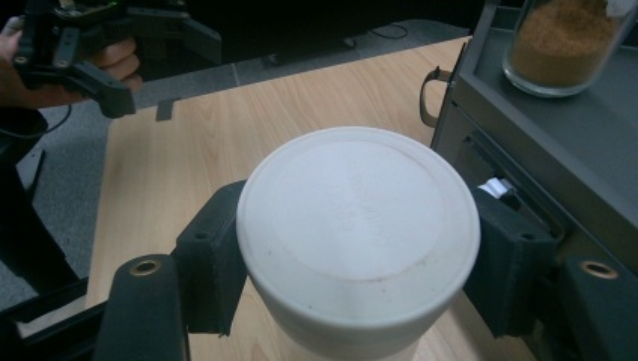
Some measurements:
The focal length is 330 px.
Seen from the camera, the white lid seen at (358, 226) lies at a depth of 3.1 in.
From the image, the width of the white lid seen at (358, 226) is estimated at 2.3 in.
